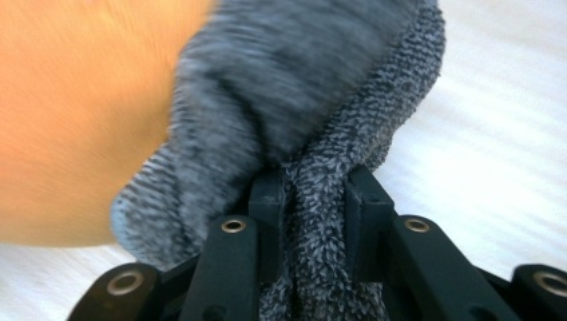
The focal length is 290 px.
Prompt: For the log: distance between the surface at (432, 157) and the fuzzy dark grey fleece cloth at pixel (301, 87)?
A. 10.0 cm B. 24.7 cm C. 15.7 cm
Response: A. 10.0 cm

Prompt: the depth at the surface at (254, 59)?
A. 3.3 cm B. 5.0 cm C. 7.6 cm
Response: C. 7.6 cm

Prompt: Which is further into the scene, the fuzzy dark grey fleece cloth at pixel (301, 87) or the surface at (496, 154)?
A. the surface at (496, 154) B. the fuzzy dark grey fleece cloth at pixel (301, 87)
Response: A. the surface at (496, 154)

